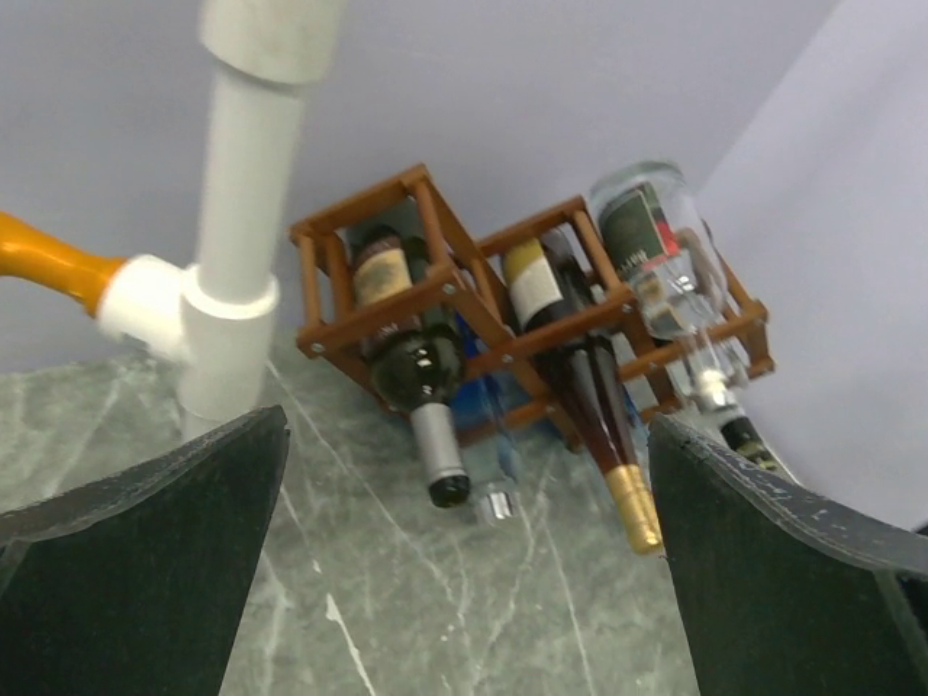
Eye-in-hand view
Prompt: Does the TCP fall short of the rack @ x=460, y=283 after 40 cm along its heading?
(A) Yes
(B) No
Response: B

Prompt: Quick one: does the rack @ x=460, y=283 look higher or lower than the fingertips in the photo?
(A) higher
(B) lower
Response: A

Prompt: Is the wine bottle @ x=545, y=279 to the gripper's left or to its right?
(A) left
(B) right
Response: B

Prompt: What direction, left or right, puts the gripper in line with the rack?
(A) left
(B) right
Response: A

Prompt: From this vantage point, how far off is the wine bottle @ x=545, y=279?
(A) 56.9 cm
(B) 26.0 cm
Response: A

